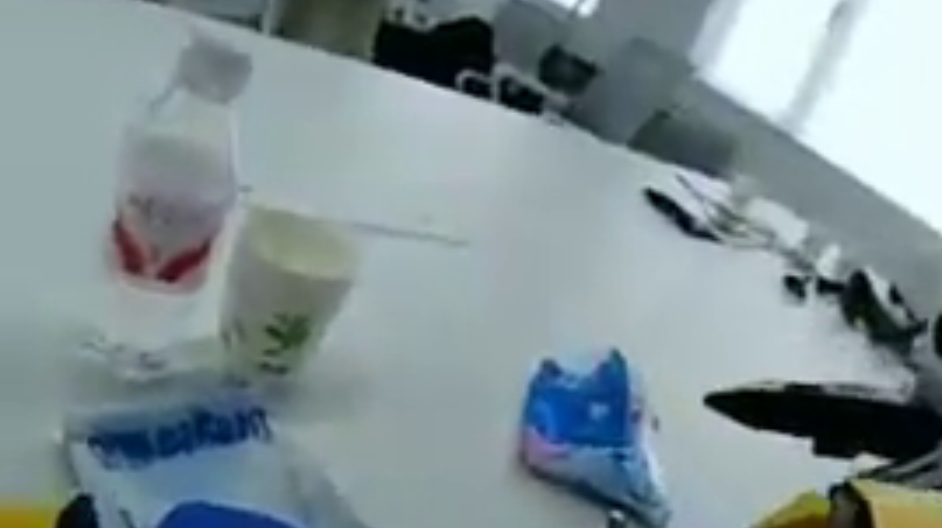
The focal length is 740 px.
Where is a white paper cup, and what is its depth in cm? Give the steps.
Pixel: (292, 267)
Opposite edges: (225, 283), (334, 310)
Apparent size = sqrt((334 - 225)^2 + (310 - 283)^2) = 112 px
Actual size: about 5.8 cm
Depth = focal length * actual size / apparent size = 740 * 5.8 / 112 = 38.3 cm
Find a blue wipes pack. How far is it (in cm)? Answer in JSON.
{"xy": [590, 424], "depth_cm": 47.2}
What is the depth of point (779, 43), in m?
2.681
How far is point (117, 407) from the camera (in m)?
0.323
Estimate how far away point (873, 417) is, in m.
0.332
